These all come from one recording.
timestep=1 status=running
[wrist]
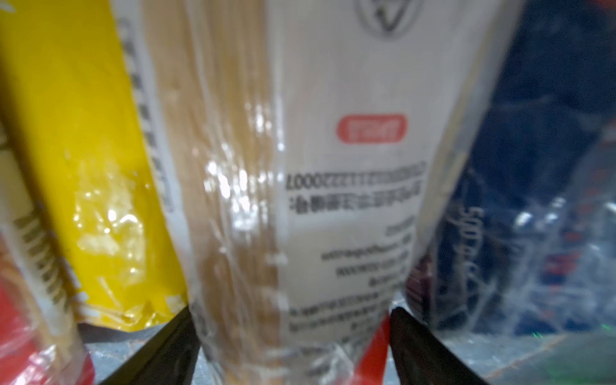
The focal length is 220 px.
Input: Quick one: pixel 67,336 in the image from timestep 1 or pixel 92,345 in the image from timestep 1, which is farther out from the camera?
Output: pixel 92,345 in the image from timestep 1
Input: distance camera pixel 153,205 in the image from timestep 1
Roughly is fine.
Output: about 7 cm
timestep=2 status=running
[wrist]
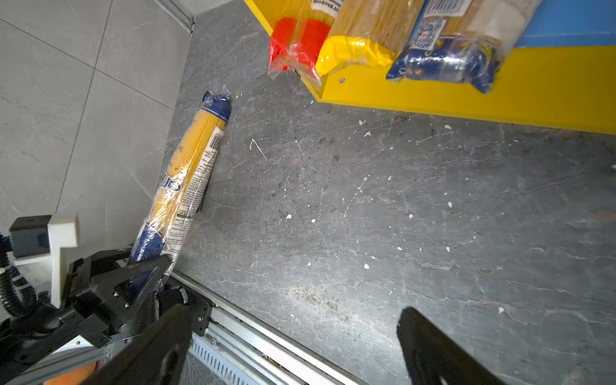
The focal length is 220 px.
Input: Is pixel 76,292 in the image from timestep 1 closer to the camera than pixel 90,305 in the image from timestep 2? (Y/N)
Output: Y
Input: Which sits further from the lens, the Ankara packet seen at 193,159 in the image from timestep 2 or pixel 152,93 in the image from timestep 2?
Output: pixel 152,93 in the image from timestep 2
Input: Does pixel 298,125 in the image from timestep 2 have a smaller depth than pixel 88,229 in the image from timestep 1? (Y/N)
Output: N
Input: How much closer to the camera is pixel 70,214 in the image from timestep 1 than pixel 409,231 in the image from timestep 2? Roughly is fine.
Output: 25 cm
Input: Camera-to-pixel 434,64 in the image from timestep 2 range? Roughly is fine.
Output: about 17 cm
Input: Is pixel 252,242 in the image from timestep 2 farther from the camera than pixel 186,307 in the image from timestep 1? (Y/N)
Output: Y
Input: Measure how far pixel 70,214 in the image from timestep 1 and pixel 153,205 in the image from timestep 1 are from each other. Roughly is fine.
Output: about 2 cm
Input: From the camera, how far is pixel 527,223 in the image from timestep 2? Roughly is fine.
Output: about 26 cm
